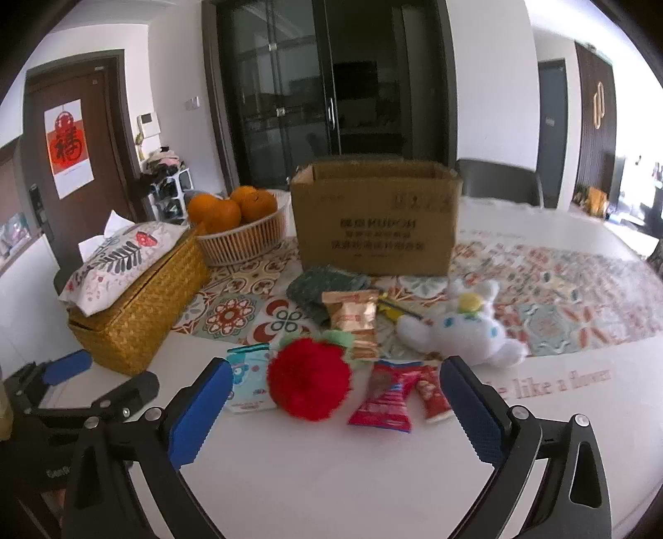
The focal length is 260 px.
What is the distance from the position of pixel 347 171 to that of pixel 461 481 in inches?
18.57

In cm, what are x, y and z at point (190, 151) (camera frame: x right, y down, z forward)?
(-107.5, -99.7, 148.7)

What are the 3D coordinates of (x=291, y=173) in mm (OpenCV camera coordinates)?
(-302, -780, 1637)

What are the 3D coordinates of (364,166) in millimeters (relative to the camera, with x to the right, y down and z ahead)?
(51, -210, 417)

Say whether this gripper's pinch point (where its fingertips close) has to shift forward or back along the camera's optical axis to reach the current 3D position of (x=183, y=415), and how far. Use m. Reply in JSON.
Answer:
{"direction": "back", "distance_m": 0.064}

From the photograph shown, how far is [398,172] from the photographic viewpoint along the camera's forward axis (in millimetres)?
412

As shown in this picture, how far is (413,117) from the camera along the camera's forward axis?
4.482 ft

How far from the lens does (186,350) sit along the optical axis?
30.0cm

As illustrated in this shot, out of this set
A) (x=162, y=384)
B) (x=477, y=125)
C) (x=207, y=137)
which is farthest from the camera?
(x=207, y=137)

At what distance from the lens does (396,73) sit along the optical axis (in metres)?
1.206

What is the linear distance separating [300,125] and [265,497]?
5.775 feet

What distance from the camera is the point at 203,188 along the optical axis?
166.5 centimetres

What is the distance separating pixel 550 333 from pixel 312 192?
382mm

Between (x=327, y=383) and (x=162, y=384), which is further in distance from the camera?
(x=162, y=384)

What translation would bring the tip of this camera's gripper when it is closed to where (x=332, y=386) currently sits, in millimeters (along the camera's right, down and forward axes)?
(-3, 45, 67)

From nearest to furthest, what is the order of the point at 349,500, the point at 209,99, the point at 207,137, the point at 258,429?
the point at 349,500 < the point at 258,429 < the point at 209,99 < the point at 207,137

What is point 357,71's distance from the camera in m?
1.252

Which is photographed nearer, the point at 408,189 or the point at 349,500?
the point at 349,500

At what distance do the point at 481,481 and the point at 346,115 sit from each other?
1890 millimetres

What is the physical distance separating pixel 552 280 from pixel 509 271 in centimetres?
9.7

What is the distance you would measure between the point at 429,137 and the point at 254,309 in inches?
65.23

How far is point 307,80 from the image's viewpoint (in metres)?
1.210

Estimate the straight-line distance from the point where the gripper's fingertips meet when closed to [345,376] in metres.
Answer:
0.089

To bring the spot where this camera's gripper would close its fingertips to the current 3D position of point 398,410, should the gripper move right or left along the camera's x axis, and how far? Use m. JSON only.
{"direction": "right", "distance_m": 0.053}

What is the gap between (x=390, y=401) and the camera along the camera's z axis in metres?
0.204

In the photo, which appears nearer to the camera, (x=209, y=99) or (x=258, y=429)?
(x=258, y=429)

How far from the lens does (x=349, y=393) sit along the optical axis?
242 millimetres
